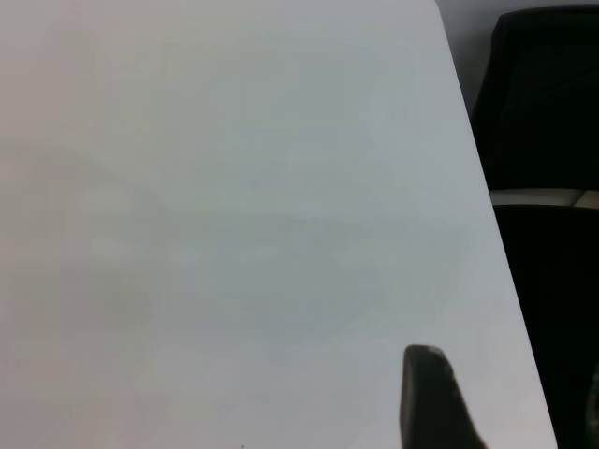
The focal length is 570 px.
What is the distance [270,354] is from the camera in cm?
47.7

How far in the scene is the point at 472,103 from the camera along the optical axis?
0.998 metres

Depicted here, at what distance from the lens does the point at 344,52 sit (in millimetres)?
673

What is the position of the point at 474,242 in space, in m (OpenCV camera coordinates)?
(0.174, 0.013, 0.552)

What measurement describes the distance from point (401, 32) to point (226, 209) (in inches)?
13.14

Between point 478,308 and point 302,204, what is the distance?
0.189 meters

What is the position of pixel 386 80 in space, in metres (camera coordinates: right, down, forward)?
(0.105, -0.171, 0.655)

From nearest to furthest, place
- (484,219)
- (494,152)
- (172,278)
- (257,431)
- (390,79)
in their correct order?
(257,431) → (172,278) → (484,219) → (390,79) → (494,152)

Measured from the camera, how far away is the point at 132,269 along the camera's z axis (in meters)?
0.506

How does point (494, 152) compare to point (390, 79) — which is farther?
point (494, 152)

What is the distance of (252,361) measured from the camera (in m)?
0.473

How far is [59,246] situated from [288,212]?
210mm

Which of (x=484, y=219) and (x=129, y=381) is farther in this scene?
(x=484, y=219)

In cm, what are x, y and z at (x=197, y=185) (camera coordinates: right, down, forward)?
(-9.5, -4.3, 55.8)

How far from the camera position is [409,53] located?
26.85 inches

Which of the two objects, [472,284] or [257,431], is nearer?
[257,431]

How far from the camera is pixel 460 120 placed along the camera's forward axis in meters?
0.633

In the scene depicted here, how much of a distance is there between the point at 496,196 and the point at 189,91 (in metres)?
0.692

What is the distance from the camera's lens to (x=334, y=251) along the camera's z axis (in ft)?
1.751

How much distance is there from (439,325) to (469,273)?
0.209ft

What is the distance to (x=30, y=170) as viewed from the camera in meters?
0.549

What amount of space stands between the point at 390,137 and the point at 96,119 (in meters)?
0.307

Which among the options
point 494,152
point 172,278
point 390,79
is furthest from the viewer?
point 494,152
